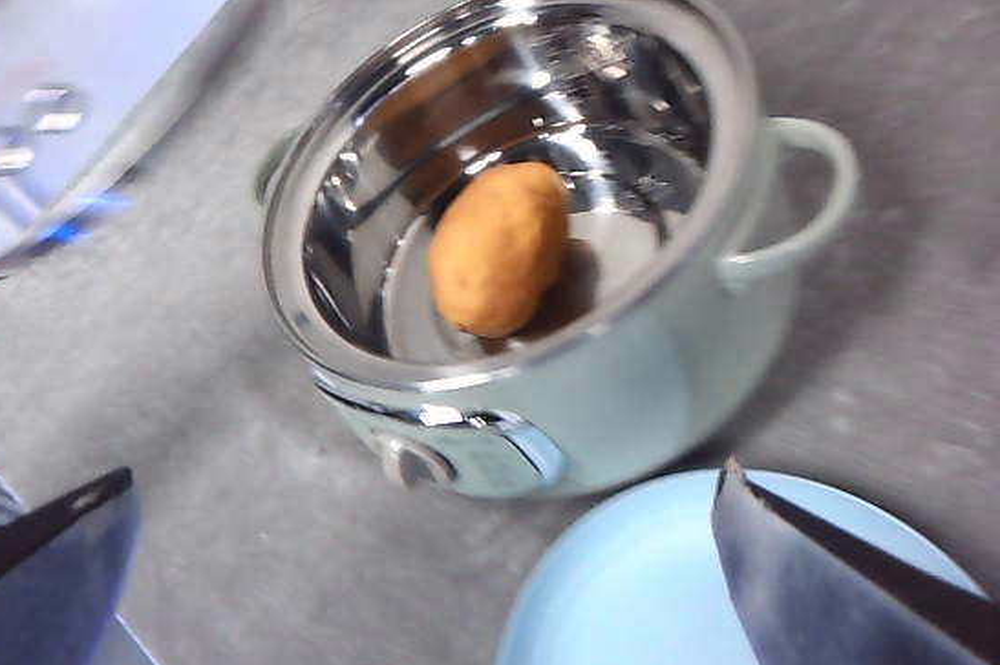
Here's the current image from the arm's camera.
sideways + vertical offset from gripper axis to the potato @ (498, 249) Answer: 33 millimetres to the right / 31 millimetres down
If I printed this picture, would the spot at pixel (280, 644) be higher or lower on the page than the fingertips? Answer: lower
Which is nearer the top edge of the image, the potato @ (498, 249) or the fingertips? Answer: the potato @ (498, 249)
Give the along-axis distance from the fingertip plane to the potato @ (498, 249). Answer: 258 millimetres
